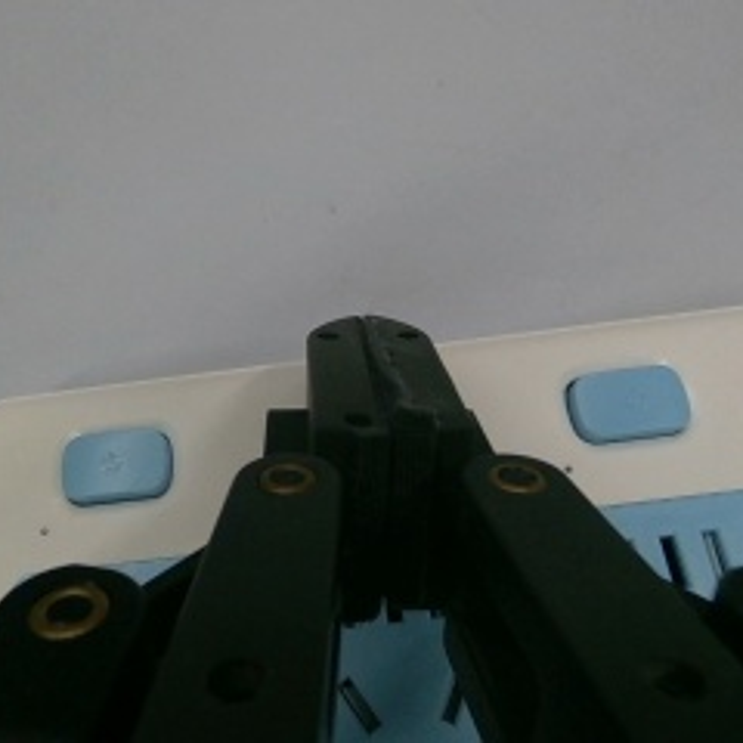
### I'm about to grab the blue switch @ (626, 404). How wide is it? Give it in cm.
1.2 cm

### Give me a length estimate for the blue switch @ (626, 404). Give it in cm.
1.8 cm

